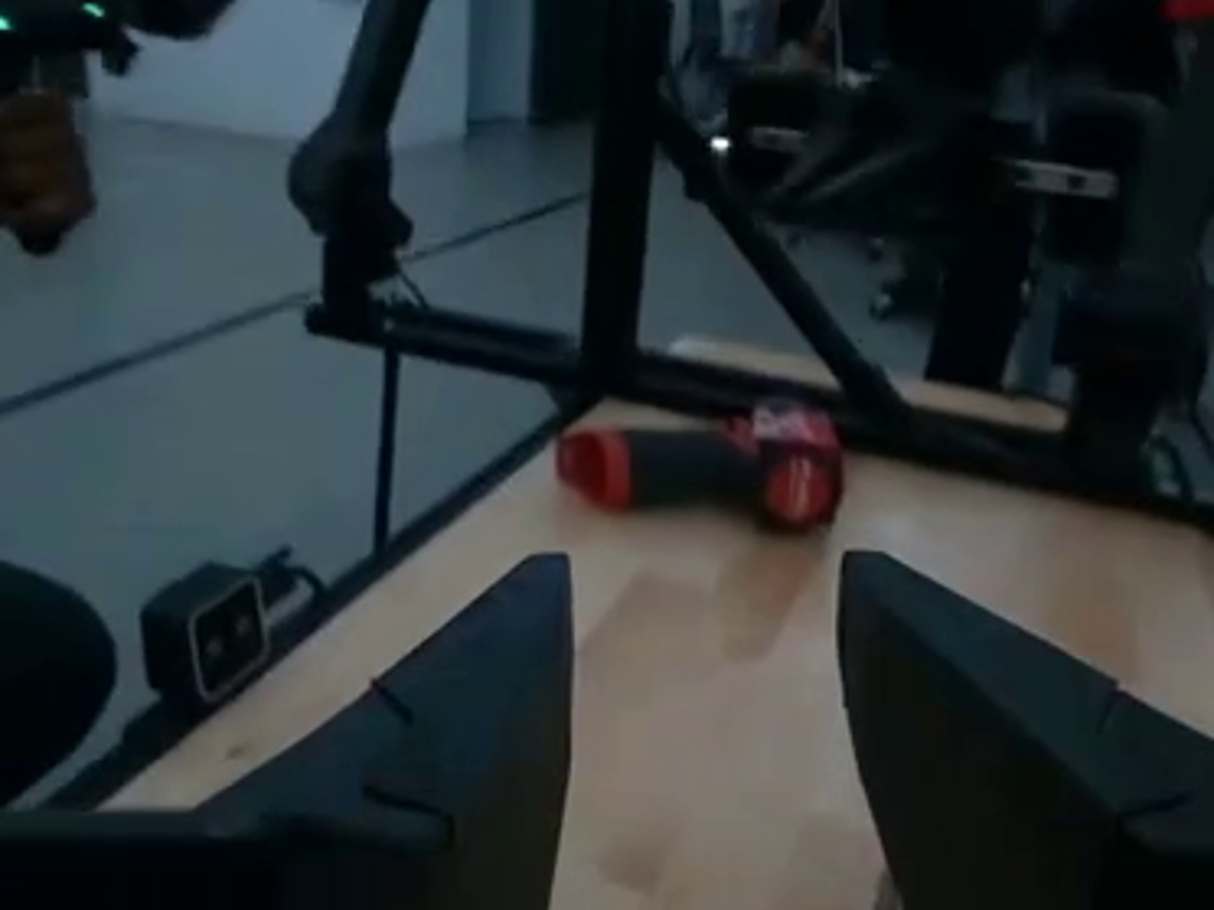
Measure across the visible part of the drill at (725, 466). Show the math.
Real span ≈ 17.8 cm
Opposite edges: (556, 466), (843, 466)
Apparent span = 843 - 556 = 287 px
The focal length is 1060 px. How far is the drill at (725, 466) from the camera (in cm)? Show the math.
Depth = focal length * real span / apparent span = 1060 * 17.8 / 287 = 65.7 cm
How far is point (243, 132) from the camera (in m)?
5.69
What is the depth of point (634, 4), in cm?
71.6
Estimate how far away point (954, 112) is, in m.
0.39
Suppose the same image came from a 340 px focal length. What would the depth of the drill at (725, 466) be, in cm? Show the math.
Depth = focal length * real span / apparent span = 340 * 17.8 / 287 = 21.1 cm
